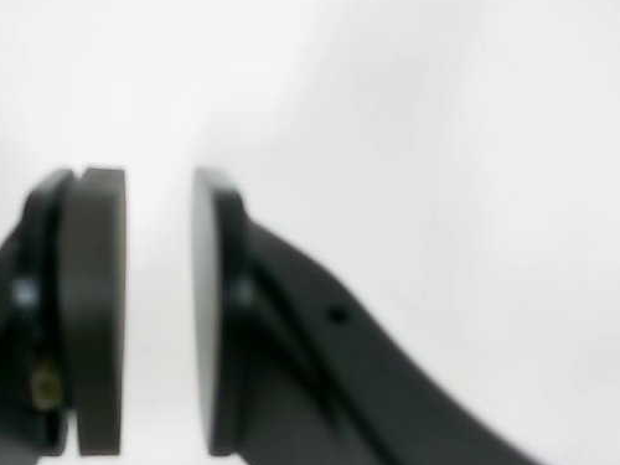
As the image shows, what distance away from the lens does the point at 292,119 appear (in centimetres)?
23.4

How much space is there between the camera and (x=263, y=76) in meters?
0.235

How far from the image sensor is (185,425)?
0.218 metres

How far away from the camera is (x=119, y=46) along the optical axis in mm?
226

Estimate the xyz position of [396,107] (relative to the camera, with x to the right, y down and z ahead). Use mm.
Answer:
(27, -42, 240)

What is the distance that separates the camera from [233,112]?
9.10 inches

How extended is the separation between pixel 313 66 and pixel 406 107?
3.4cm

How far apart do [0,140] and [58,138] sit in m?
0.020

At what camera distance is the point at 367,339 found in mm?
81

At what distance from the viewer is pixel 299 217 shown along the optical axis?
230 mm

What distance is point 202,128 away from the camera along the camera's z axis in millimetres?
228

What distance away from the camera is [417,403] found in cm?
7.1

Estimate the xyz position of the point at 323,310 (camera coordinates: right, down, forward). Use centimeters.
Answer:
(0.1, 1.0, 8.5)

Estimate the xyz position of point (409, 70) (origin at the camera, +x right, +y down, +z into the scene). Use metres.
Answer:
(0.031, -0.054, 0.243)
